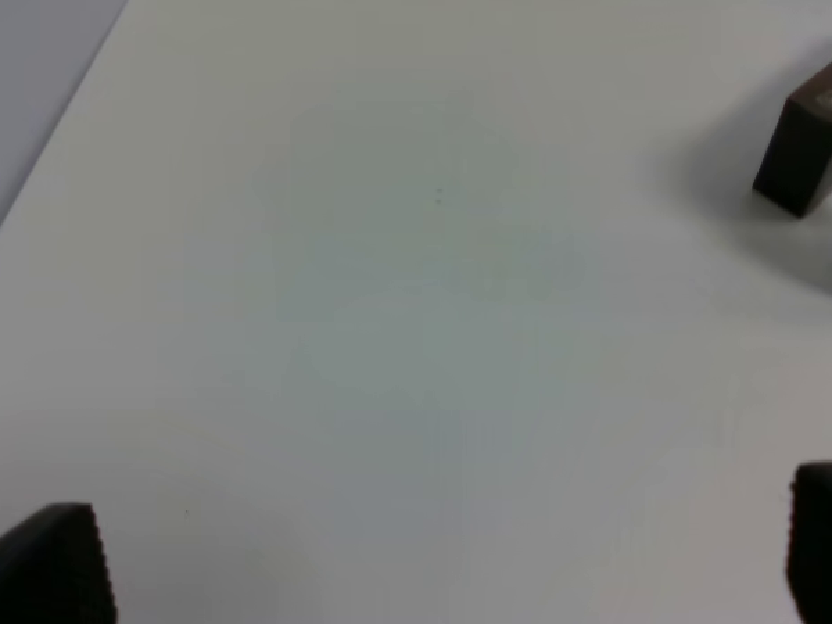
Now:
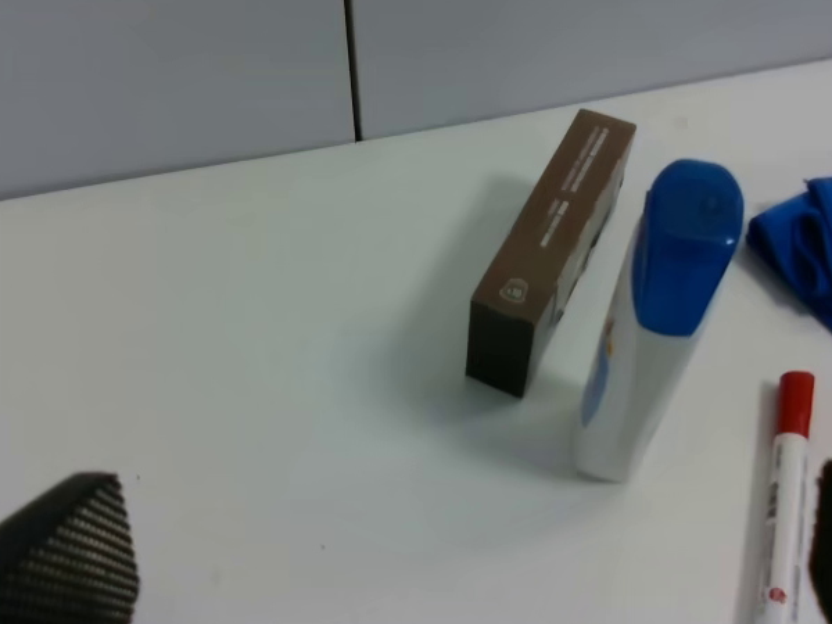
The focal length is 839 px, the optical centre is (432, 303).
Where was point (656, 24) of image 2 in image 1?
out of view
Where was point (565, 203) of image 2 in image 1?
out of view
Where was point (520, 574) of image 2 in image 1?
[760, 345]
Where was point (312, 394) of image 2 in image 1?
[609, 168]
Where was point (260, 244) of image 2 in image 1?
[592, 48]
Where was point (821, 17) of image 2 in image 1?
out of view
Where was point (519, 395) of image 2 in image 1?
[799, 215]
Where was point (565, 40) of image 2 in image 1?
out of view
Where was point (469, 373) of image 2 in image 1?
[756, 187]
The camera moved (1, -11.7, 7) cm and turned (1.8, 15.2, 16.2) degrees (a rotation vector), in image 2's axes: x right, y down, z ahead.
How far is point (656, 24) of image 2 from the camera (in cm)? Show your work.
Same point in image 1: out of view, so can't triangulate
Depth by eye ≈ 53.6 cm
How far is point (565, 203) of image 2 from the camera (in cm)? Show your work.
Same point in image 1: out of view, so can't triangulate
Depth by eye ≈ 42.5 cm
